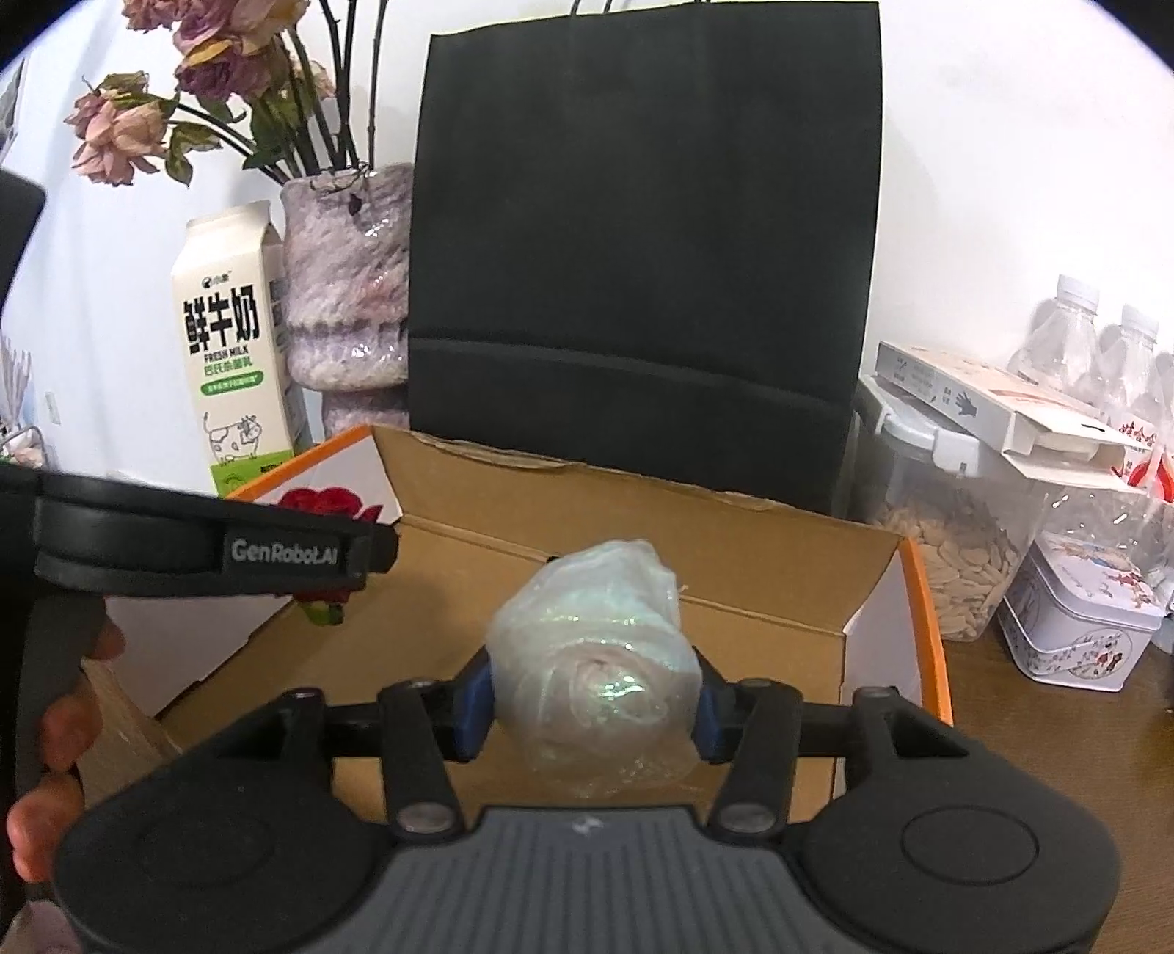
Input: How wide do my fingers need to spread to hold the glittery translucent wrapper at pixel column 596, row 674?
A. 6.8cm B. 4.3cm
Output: B. 4.3cm
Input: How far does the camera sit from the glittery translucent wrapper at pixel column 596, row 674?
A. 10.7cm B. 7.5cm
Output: A. 10.7cm
